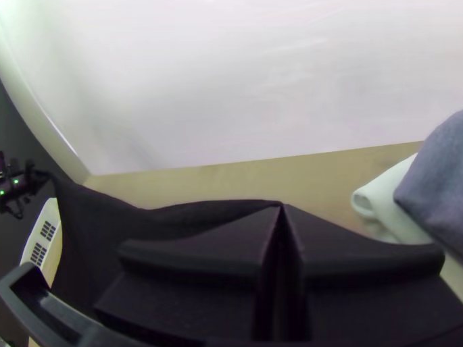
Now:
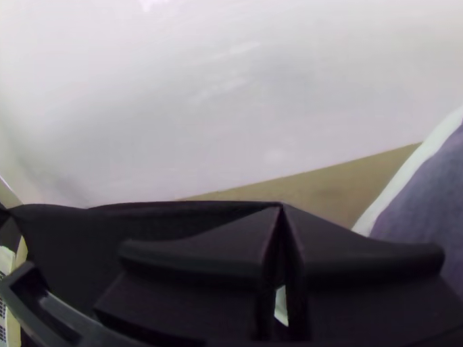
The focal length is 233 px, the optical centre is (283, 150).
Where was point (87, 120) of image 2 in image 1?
[183, 89]
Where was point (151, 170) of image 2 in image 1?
[237, 139]
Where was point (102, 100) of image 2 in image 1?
[202, 73]
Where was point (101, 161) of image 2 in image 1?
[189, 128]
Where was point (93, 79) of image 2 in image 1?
[196, 55]
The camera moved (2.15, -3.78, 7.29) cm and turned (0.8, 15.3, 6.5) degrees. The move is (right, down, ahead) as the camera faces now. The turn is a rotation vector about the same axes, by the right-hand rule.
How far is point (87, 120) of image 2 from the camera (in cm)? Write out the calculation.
Match in image 1: (183, 89)
Lens distortion: too large to triangulate
Depth by eye ≈ 32.0 cm
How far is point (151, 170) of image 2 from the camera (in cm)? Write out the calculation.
Match in image 1: (237, 139)
Lens distortion: too large to triangulate
Depth by eye ≈ 41.9 cm
